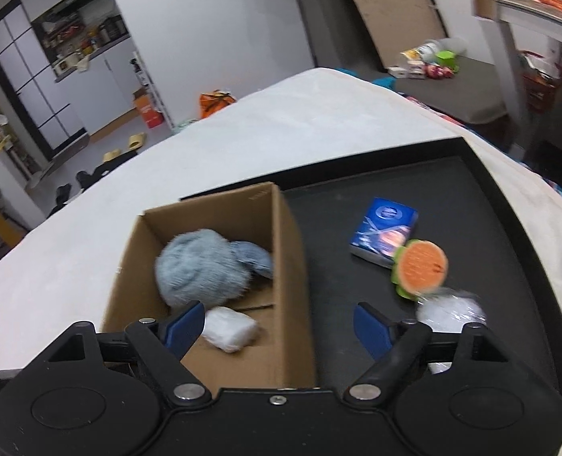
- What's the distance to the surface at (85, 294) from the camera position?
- Roughly 14.0 inches
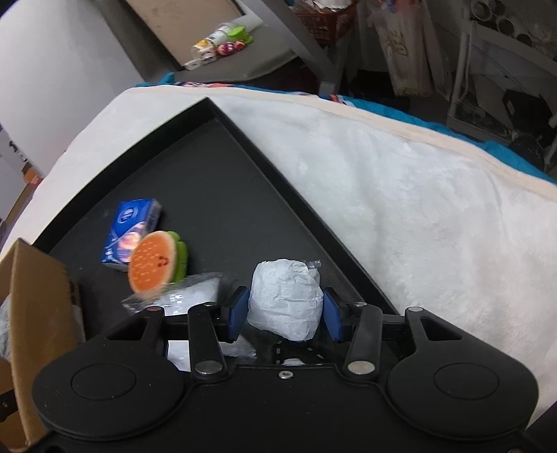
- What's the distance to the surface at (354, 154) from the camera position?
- Roughly 8.0 inches
